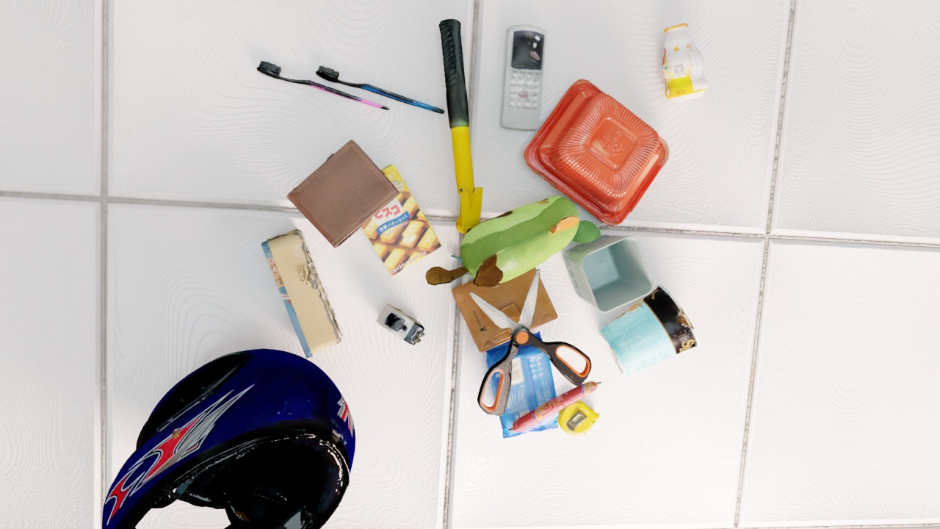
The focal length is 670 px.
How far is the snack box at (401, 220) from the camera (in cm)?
97.5
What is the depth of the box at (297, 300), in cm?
94.0
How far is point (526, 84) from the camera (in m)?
0.978
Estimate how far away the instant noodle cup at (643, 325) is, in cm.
102.6
